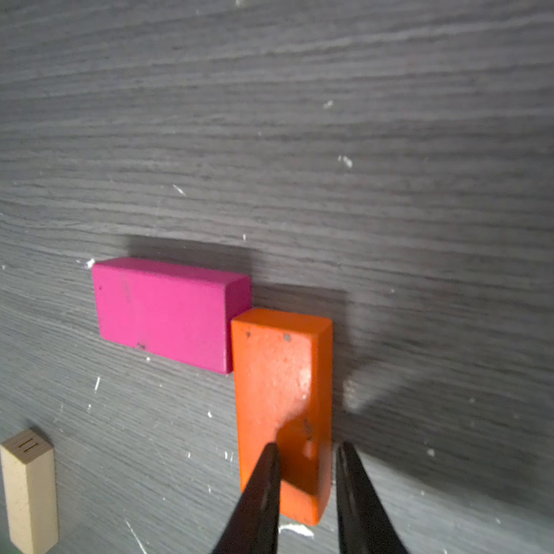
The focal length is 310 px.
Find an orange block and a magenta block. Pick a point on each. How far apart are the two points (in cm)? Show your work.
Orange block: at (282, 343), depth: about 8.6 cm
Magenta block: at (168, 308), depth: about 10.1 cm
Gap in the image plane: about 3.9 cm
Depth gap = 10.1 - 8.6 = 1.5 cm
Total distance = sqrt(gap in the image plane^2 + depth gap^2) = sqrt(3.9^2 + 1.5^2) = 4.2 cm
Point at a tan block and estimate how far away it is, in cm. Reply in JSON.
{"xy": [27, 453], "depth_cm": 17.5}
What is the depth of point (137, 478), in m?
0.153
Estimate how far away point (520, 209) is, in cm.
7.2
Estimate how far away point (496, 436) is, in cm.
8.4
